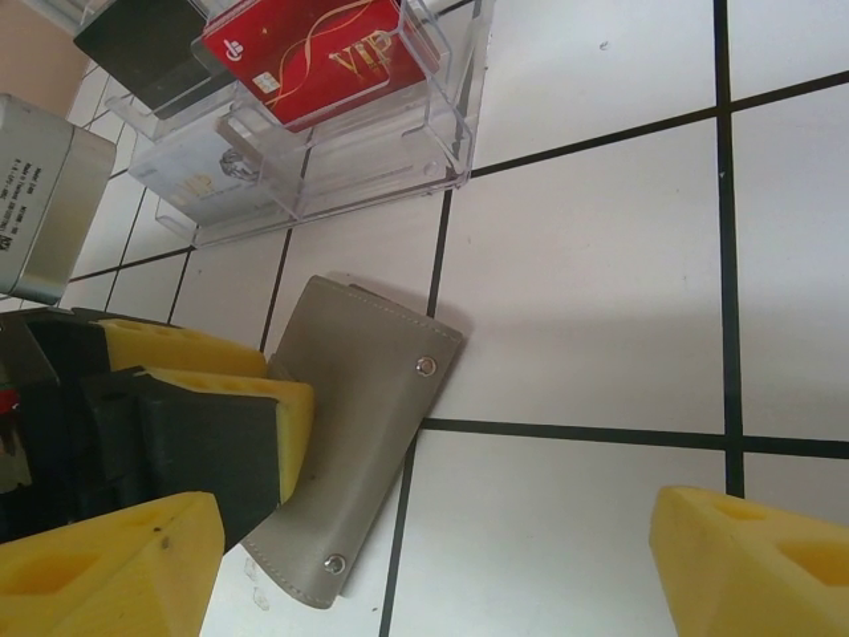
Measured in the wrist cam image, the red card seen at [316, 59]'s vertical distance from the end effector's aim line is 7.4 cm up.
To center on the grey card holder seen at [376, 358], the arm must translate left.
To line up with the red card seen at [316, 59], the gripper must shift left.
The grey card holder lies ahead of the gripper tips, along the gripper axis, by 9.6 cm.
In the pointing direction, the distance still to close between the jaws and the red card seen at [316, 59] is 16.6 cm.
